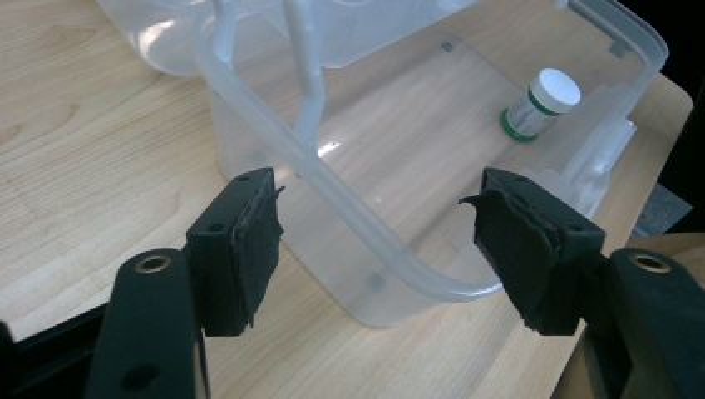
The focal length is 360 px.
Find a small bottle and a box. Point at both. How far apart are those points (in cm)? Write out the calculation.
Small bottle: at (551, 97), depth ≈ 29.7 cm
Box: at (366, 117), depth ≈ 30.6 cm
Offset across the image ≈ 15.3 cm
Depth offset = 30.6 - 29.7 = 0.9 cm
Distance = √(offset across the image² + depth offset²) = √(15.3² + 0.9²) = 15.3 cm
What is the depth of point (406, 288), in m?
0.16
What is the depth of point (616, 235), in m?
0.32
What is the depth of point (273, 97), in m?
0.29
